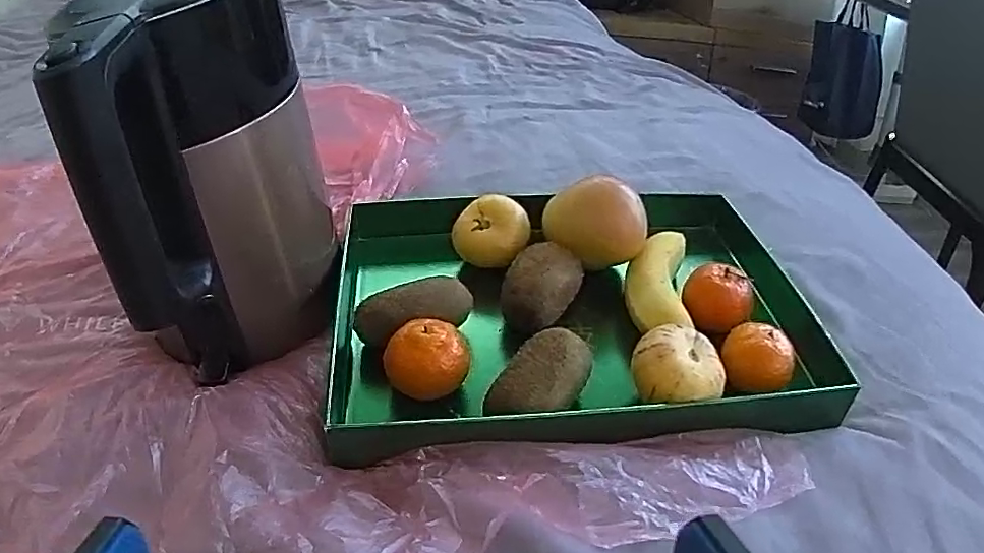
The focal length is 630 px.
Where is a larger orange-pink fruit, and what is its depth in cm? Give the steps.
Location: (594, 222)
Opposite edges: (560, 191), (639, 252)
Size in the image = √((639 - 560)² + (252 - 191)²) = 100 px
Real size ≈ 6.6 cm
Depth = focal length × real size / size in the image = 630 × 6.6 / 100 = 41.6 cm
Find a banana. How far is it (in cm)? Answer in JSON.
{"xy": [655, 279], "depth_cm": 36.1}
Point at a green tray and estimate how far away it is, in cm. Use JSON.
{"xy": [592, 416], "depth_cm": 28.8}
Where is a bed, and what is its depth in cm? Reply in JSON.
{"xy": [633, 85], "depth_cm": 76.1}
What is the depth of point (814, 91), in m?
1.38
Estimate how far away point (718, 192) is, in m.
0.49
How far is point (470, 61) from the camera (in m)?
0.80
